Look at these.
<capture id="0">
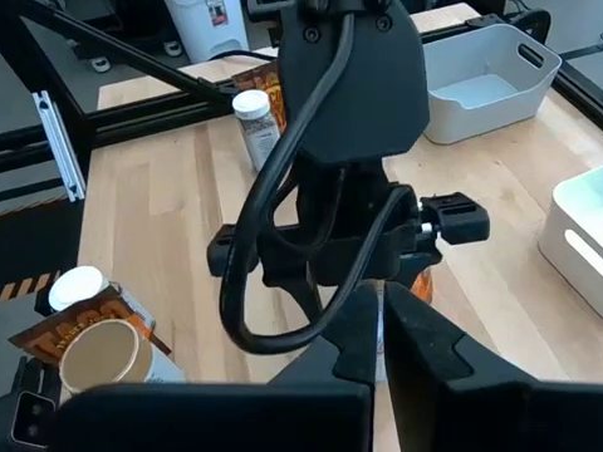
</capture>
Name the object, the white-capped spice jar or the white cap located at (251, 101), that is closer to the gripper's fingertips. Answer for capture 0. white-capped spice jar
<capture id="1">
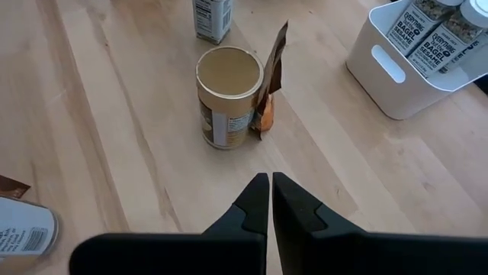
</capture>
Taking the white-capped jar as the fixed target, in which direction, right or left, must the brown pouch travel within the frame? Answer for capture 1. right
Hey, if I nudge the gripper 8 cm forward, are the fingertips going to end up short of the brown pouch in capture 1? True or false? true
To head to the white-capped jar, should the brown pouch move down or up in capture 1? up
